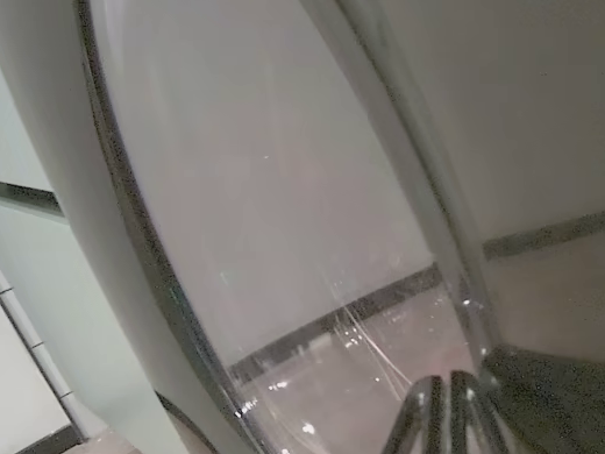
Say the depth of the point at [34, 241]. roughly 0.735 meters
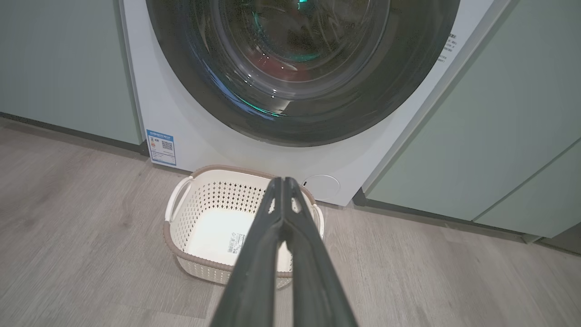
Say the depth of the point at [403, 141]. roughly 0.546 meters
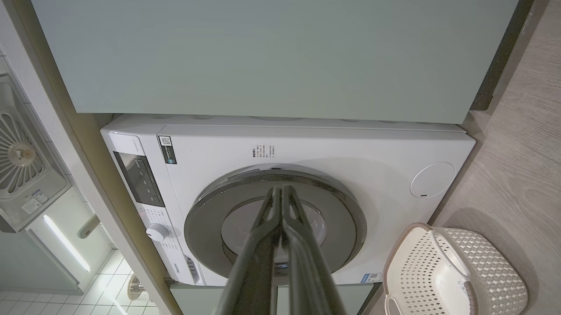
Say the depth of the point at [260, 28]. roughly 0.338 meters
